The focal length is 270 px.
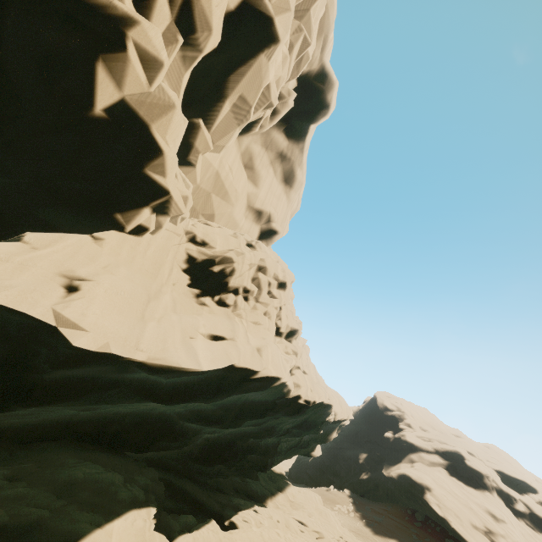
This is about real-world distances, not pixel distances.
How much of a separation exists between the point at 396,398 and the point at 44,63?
7916 centimetres

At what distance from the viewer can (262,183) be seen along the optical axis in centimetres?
2405

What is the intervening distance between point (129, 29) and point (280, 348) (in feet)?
41.3

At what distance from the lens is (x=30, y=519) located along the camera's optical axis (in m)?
7.29

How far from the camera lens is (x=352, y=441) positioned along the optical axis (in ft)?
195

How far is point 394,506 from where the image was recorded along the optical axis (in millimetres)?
41750

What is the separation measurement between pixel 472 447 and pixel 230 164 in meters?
71.1

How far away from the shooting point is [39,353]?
213 inches

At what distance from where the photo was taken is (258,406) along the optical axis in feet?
43.1

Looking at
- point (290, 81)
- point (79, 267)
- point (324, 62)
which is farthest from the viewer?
point (324, 62)

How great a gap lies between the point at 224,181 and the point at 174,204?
918 cm

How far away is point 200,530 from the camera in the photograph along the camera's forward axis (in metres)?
11.8

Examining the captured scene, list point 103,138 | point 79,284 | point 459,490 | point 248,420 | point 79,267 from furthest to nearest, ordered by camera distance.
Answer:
point 459,490 > point 248,420 > point 103,138 > point 79,267 > point 79,284

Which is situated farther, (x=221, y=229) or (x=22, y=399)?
(x=221, y=229)

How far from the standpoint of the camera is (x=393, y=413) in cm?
5988

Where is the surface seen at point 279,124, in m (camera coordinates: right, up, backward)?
(0.69, 12.50, -23.19)

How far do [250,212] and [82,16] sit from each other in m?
16.8

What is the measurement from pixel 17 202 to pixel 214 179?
11452mm

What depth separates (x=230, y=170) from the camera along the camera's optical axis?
1980cm

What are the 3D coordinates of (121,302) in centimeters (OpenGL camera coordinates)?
(-363, -77, -659)

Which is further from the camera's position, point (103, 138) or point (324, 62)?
point (324, 62)

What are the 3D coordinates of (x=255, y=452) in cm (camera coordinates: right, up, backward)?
(-104, -1204, -1797)
